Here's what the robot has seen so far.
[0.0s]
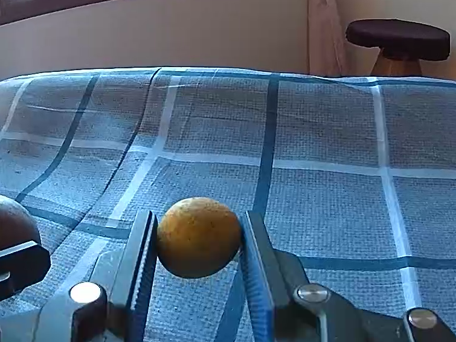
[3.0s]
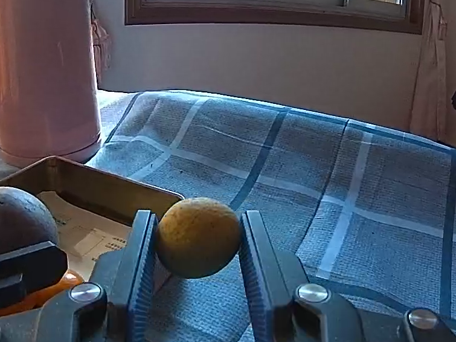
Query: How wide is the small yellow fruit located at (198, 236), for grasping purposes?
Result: 0.026 metres
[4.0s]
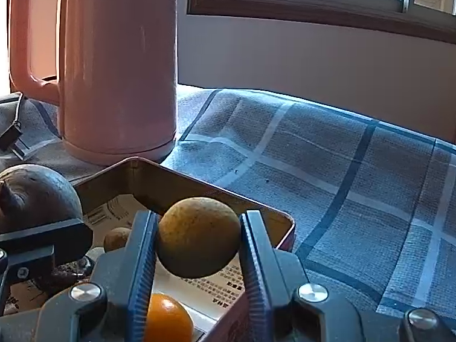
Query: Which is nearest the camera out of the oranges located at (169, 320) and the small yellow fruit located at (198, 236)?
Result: the small yellow fruit
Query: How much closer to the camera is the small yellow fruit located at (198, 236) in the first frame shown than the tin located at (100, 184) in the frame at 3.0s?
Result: 0.209 metres
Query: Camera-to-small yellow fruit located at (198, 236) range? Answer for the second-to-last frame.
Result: 0.104 metres
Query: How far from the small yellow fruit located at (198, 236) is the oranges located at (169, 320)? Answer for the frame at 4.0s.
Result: 0.098 metres
